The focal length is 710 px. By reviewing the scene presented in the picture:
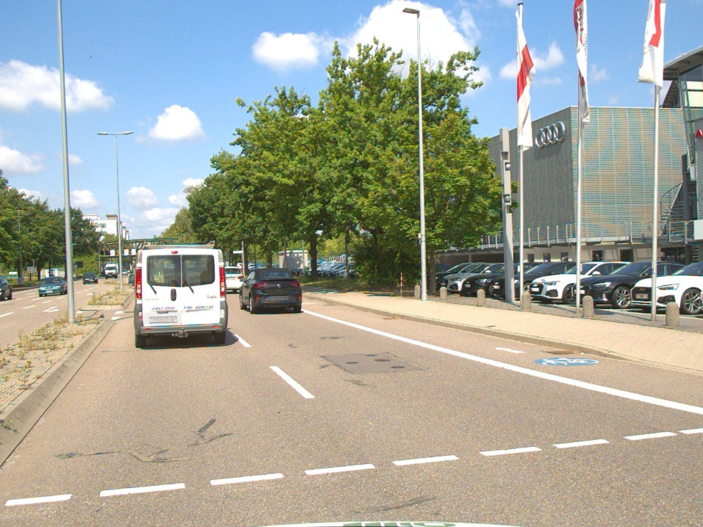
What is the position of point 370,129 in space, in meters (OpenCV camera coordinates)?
(0.91, -6.07, 33.71)

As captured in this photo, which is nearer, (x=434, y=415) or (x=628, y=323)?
(x=434, y=415)

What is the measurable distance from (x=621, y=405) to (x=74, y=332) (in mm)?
12590

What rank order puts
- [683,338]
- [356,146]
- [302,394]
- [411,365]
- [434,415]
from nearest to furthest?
[434,415], [302,394], [411,365], [683,338], [356,146]

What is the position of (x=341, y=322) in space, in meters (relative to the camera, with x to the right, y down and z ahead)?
(-0.28, 1.61, 20.44)

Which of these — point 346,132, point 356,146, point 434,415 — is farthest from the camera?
point 346,132

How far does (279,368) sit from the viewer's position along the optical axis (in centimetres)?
1110

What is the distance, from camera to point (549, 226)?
5153 cm

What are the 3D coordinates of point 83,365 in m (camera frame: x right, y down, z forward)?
(-4.47, 1.63, 11.92)

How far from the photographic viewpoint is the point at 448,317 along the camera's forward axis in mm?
19289

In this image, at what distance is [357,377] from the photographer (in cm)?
995

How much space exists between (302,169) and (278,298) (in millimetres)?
11176

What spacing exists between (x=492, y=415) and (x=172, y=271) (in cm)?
1041

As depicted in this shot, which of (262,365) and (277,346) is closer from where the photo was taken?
(262,365)

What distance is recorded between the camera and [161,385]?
9.73m

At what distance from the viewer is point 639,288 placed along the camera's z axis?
19.2 metres

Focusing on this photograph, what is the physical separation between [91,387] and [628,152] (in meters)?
49.7

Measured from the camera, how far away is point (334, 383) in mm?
9523

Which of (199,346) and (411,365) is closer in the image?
(411,365)

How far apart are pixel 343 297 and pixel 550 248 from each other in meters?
28.0

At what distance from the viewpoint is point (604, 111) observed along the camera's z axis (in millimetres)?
51653

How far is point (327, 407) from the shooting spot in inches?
308

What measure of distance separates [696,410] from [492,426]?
2196 millimetres
